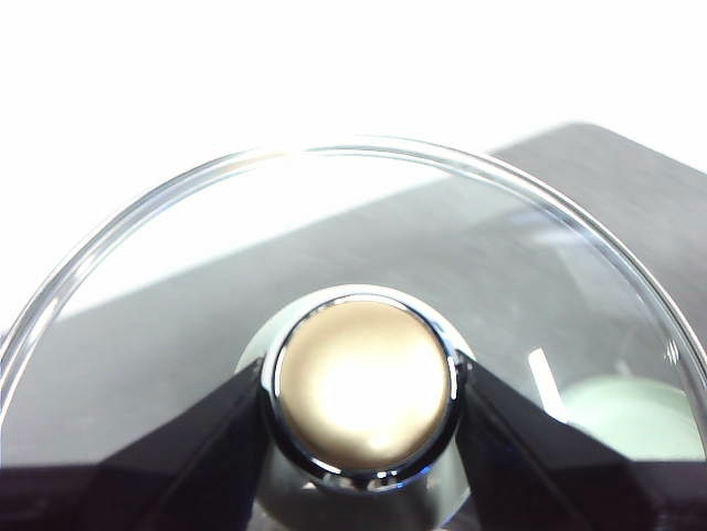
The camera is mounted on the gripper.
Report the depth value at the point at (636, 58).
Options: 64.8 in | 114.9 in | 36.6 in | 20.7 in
36.6 in
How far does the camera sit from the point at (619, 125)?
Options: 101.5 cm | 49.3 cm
101.5 cm
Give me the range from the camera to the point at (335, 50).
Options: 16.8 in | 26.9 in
26.9 in
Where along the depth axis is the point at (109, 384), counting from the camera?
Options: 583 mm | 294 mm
583 mm
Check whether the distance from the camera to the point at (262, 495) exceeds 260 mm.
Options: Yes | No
No
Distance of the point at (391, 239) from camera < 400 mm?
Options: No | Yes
No
